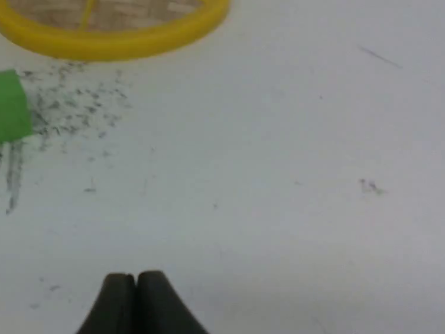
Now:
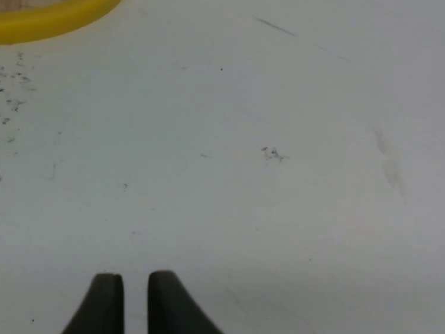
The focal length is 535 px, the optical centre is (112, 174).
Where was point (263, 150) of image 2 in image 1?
[360, 182]
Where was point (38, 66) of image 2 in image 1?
[136, 84]
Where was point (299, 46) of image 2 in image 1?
[407, 80]
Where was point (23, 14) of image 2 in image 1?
[126, 33]
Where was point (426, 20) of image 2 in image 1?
out of view
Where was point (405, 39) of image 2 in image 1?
out of view
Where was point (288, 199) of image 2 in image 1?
[388, 238]
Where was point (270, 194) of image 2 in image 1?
[369, 230]
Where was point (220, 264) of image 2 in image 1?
[311, 297]
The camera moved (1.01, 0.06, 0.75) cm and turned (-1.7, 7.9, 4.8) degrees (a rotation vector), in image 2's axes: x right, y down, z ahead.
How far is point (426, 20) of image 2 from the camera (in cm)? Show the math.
Match in image 1: out of view, so can't triangulate
Depth by eye ≈ 42.1 cm
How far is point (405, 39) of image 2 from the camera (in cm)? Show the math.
Match in image 1: out of view, so can't triangulate
Depth by eye ≈ 40.1 cm
